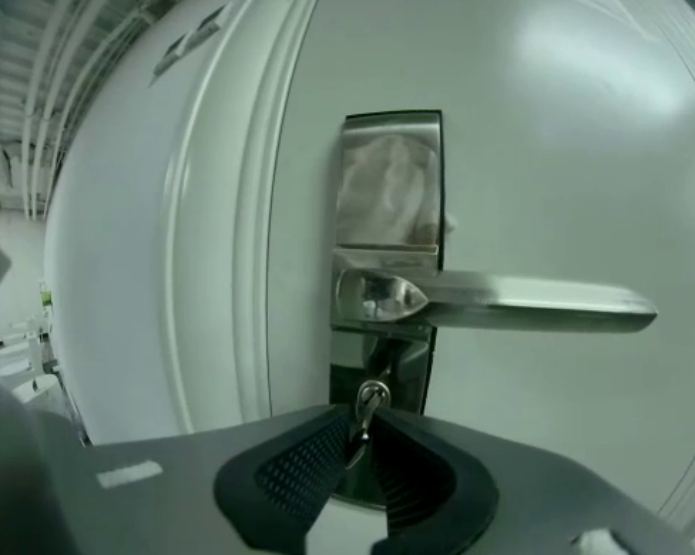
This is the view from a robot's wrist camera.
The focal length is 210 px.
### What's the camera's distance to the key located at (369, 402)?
Maybe 0.132 meters.

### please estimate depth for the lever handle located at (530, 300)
0.101 meters from the camera.

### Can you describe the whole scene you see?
A pale door fills most of the view, with a shiny handle and lock fitted near its edge. Your dark gripper fingers are at the bottom, close to a key at the lock. On the far left, part of a room with pipes along the ceiling can be seen.

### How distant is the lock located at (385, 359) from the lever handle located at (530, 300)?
Around 0.095 meters, point to point.

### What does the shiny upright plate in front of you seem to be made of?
It seems to be made of metal.

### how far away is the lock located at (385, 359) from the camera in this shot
About 0.126 meters.

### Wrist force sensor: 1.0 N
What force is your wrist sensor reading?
1.0 N

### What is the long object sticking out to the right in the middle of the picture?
A door lever handle

